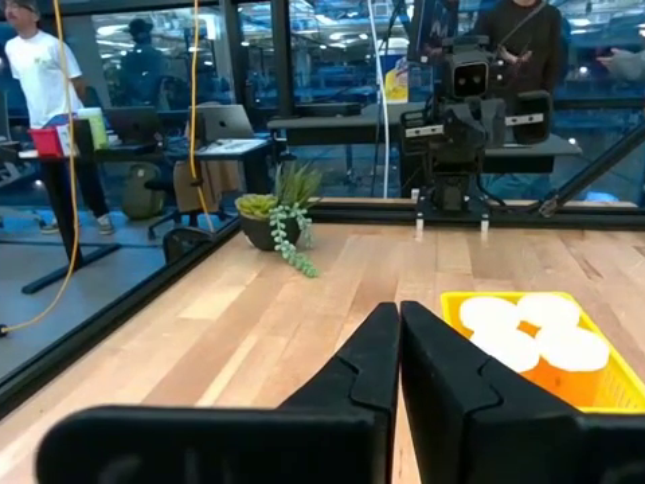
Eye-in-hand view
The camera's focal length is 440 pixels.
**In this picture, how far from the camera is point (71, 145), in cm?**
219

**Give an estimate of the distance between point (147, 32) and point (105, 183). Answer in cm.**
127

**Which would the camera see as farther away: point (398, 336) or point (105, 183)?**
point (105, 183)

